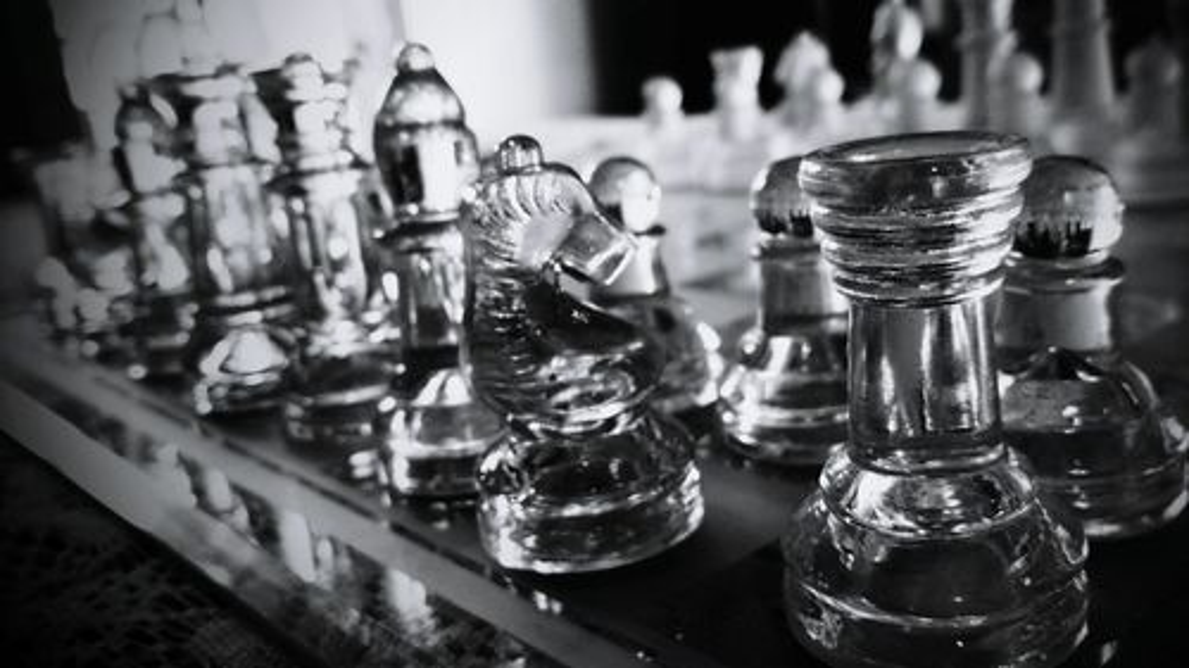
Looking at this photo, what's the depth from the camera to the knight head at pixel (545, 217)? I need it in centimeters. It's about 17.6 cm away.
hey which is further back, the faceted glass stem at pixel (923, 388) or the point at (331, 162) The point at (331, 162) is more distant.
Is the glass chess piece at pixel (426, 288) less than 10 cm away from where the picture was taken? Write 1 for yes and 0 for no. 0
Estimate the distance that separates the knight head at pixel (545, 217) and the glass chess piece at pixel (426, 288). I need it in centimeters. ~3.6 cm
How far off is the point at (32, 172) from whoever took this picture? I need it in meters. Depth: 0.306 m.
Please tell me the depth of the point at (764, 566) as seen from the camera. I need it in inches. 6.8 in.
